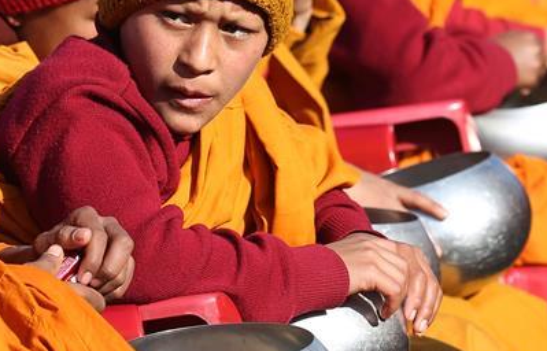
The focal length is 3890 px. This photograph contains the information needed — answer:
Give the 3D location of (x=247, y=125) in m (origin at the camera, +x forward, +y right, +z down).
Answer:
(6.73, -0.05, -0.09)

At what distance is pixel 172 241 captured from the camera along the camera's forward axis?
577 centimetres

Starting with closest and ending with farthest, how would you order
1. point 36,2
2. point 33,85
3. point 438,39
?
1. point 33,85
2. point 36,2
3. point 438,39

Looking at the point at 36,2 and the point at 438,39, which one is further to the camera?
the point at 438,39

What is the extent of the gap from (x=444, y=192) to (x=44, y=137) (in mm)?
1702

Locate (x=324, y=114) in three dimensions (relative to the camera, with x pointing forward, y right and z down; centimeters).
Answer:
(749, 10, -12)

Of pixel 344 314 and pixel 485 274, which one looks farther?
pixel 485 274

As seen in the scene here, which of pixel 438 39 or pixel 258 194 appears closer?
pixel 258 194

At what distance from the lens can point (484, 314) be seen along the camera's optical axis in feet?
25.3

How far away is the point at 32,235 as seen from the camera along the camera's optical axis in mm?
5981

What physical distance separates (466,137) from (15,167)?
2.51m

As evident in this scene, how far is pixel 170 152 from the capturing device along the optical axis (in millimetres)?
6119

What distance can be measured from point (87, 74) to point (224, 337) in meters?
0.70

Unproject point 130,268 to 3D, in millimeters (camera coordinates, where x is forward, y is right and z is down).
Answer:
(5550, -204, 132)

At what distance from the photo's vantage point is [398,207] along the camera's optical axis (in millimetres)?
7336

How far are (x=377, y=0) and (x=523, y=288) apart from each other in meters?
0.71

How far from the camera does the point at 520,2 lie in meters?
10.7

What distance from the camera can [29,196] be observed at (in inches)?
231

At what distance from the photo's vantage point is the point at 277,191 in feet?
21.5

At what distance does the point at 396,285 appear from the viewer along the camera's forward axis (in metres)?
6.22

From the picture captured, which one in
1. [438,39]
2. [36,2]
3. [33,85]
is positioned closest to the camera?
[33,85]

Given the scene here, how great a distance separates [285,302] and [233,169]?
65cm

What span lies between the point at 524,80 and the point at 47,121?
3384mm
